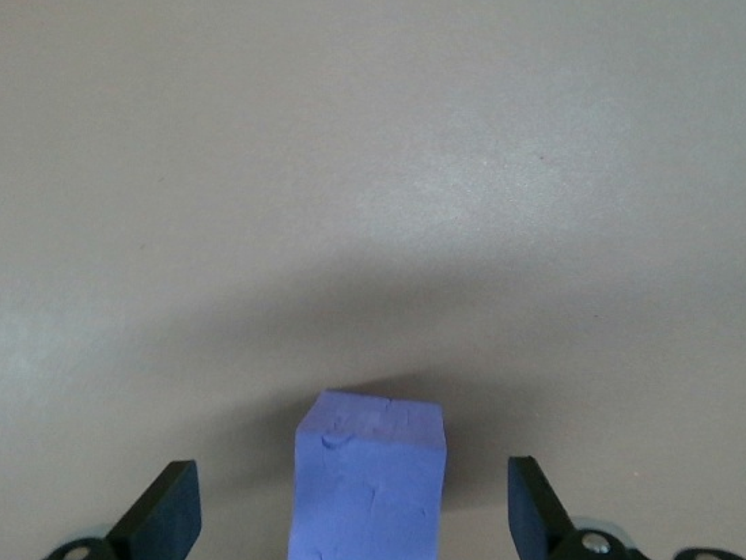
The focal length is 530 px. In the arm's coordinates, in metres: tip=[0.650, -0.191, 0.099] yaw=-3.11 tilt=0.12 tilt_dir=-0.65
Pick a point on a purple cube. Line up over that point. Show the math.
Purple cube: at (370, 506)
Where the gripper would land: (385, 380)
Offset right in the picture ≈ -0.003 m
Offset up in the picture ≈ -0.041 m
Picture right, in the arm's axes = (cos(yaw), sin(yaw)) = (cos(-3.11), sin(-3.11)) = (-1.000, -0.032)
Picture up, in the arm's axes = (-sin(yaw), cos(yaw)) = (0.032, -1.000)
Move = offset right × picture right + offset up × picture up = -0.003 × (-1.000, -0.032) + (-0.041) × (0.032, -1.000) = (0.002, 0.041) m
Goal = tip + move = (0.650, -0.191) + (0.002, 0.041) = (0.652, -0.150) m
Length of the move = √(0.002² + 0.041²) = 0.041 m
Lined up to begin with (within 0.02 m)? 0.041 ≥ 0.02, so no
